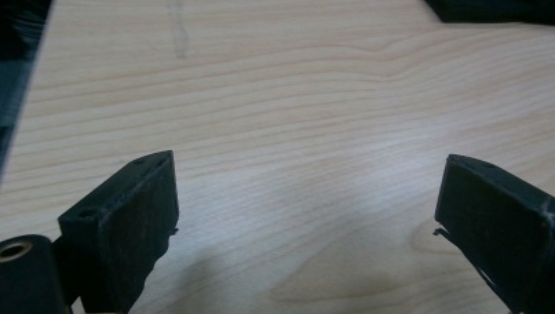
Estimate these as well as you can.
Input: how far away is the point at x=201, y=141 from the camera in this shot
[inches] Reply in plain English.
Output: 5.4 inches or so.
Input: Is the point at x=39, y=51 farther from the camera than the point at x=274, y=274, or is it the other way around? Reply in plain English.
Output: I think the point at x=39, y=51.
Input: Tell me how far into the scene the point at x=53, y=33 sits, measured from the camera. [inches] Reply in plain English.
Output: I'd say 7.1 inches.
